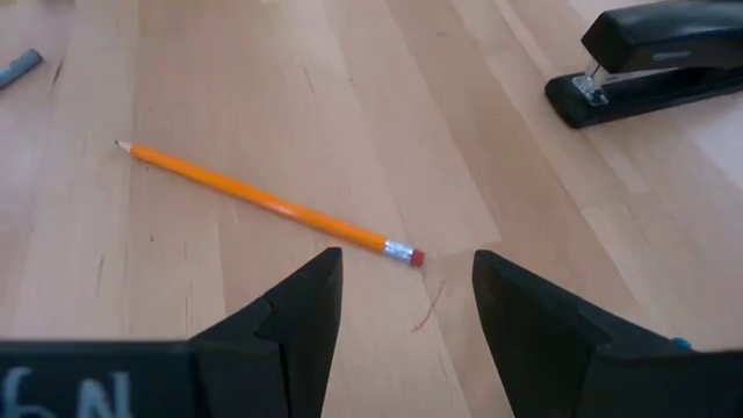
State the distance between the gripper fingertips and the black stapler at (662, 58).
A: 3.7 inches
B: 7.6 inches

B

The orange pencil at (261, 202) — how far ahead of the fingertips along the approach axis?
A: 0.8 inches
B: 0.4 inches
C: 3.5 inches
D: 1.7 inches

C

Would lining up on the orange pencil at (261, 202) mean heading right?
A: No
B: Yes

A

